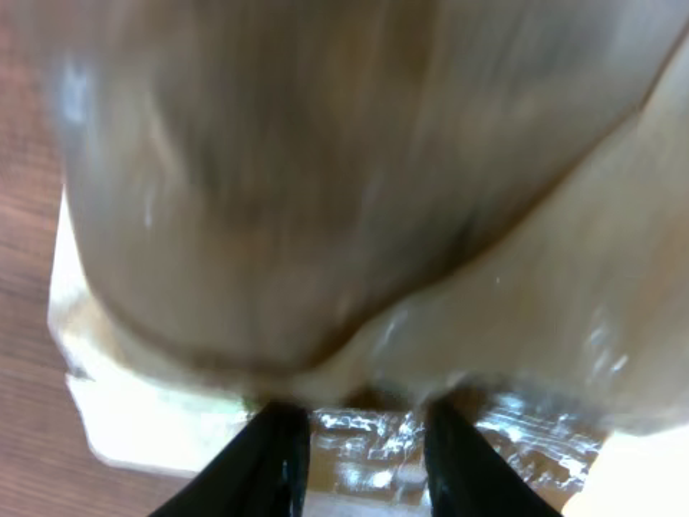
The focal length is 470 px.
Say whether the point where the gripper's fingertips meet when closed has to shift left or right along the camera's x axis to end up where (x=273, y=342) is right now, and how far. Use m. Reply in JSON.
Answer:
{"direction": "left", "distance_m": 0.018}

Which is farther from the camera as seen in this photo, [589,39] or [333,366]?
[333,366]

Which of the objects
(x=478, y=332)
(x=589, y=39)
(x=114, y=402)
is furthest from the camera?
(x=114, y=402)

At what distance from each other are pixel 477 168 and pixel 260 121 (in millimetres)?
39

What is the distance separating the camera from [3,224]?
0.10 meters

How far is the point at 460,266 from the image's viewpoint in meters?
0.09

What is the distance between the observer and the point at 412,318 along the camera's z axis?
0.300 feet

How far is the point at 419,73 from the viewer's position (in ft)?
0.25

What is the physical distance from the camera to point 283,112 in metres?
0.08

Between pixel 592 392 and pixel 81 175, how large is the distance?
0.363 feet

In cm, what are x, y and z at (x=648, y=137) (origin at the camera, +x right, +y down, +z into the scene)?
(5.1, -2.0, 7.6)

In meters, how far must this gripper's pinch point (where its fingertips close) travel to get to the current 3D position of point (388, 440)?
0.01

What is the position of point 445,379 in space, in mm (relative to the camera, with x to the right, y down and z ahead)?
(21, 25, 96)

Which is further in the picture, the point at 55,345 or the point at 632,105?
the point at 55,345

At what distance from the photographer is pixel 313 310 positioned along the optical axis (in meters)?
0.09

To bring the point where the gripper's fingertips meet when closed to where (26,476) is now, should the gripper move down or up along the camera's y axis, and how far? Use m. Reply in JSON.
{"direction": "down", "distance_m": 0.026}

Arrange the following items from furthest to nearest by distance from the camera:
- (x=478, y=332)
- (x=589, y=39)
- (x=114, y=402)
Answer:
(x=114, y=402) → (x=478, y=332) → (x=589, y=39)

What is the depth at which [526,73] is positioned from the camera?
73 mm

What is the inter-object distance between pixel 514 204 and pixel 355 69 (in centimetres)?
3.6

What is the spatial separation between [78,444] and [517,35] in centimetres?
13.7

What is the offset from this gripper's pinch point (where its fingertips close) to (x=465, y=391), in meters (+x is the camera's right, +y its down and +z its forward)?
(0.023, -0.006, 0.002)

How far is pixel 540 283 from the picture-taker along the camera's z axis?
0.286ft

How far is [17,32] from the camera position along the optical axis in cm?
8.2

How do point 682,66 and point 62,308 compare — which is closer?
point 682,66

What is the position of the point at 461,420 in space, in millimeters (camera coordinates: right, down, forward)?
(21, 29, 81)

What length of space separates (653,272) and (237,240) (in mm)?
78

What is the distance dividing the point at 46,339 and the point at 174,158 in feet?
0.19
